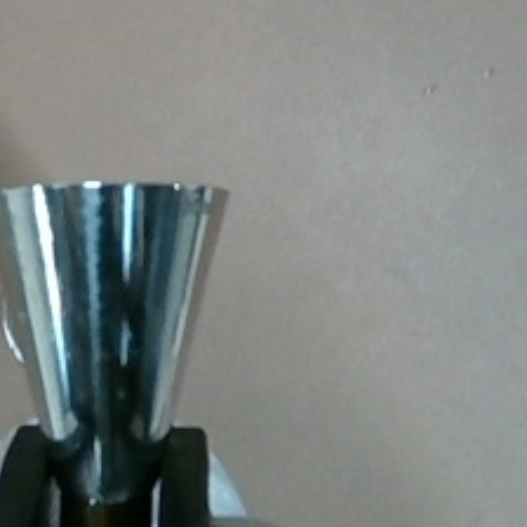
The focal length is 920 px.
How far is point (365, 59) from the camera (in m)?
0.33
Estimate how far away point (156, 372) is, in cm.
13.3
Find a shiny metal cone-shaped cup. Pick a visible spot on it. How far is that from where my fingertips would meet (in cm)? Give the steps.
Where the fingertips would meet: pixel (107, 517), depth ≈ 16.4 cm
Shiny metal cone-shaped cup: pixel (102, 257), depth ≈ 12.8 cm
Ahead = object depth - fingertip depth = 12.8 - 16.4 = -3.6 cm
Right of the fingertips ≈ 0.2 cm
Down from the fingertips ≈ -5.0 cm
Straight-line distance = √(ahead² + right² + down²) = √((-3.6)² + 0.2² + (-5.0)²) = 6.2 cm
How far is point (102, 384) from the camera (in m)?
0.13
